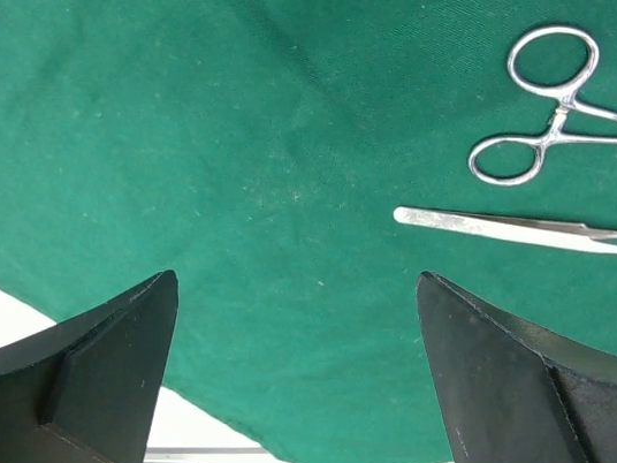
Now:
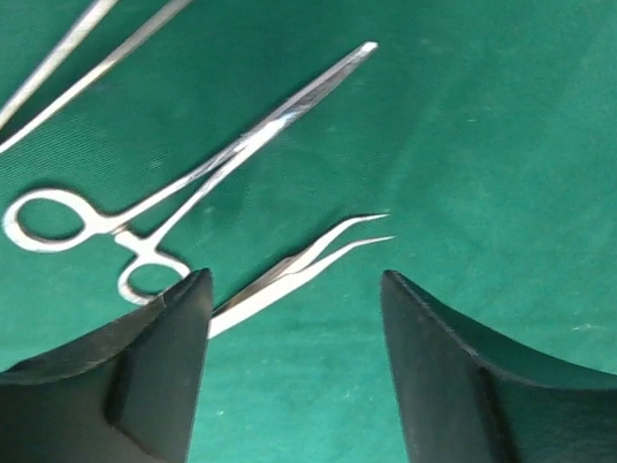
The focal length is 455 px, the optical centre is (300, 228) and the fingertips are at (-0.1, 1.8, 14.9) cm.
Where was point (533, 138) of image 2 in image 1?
out of view
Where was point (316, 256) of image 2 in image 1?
[601, 238]
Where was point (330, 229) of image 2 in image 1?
out of view
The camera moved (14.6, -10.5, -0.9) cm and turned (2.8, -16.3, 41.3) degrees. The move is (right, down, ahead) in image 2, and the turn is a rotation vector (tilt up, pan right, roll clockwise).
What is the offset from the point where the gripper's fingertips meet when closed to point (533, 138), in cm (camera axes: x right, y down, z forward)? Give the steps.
Match in image 1: out of view, so can't triangulate
Depth ~ 14.2 cm
Right of the camera = (x - centre x) * depth / focal length = (533 - 300) * 14.2 / 455 = 7.3 cm
Down from the camera = (y - centre y) * depth / focal length = (138 - 228) * 14.2 / 455 = -2.8 cm
From the fingertips = (right, down, depth) - fingertips = (7.3, -2.8, 14.2) - (-0.1, 1.8, 14.9) = (7.4, -4.6, -0.7) cm
Between the fingers? no
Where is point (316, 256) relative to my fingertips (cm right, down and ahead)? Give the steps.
Match in image 1: (601, 238)
Lens distortion: small
Corrected for the turn = (601, 238) rotated by (-2.8, 16.3, -41.3) degrees = (733, -41)
Disparity in x = 733 - 316 = 417 px
Pixels from centre = 733 - 300 = 433 px
Depth = (focal length * move right - pixels from centre * move ahead) / disparity = (455 * 14.6 - 433 * (-0.9)) / 417 = (6643 - (-389.7)) / 417 = 7032.7 / 417 = 16.9 cm
Right of the camera = (x - centre x) * depth / focal length = (316 - 300) * 16.9 / 455 = 0.6 cm
Down from the camera = (y - centre y) * depth / focal length = (256 - 228) * 16.9 / 455 = 1.0 cm
From the fingertips = (right, down, depth) - fingertips = (0.6, 1.0, 16.9) - (-0.1, 1.8, 14.9) = (0.7, -0.8, 2.0) cm
Between the fingers? no
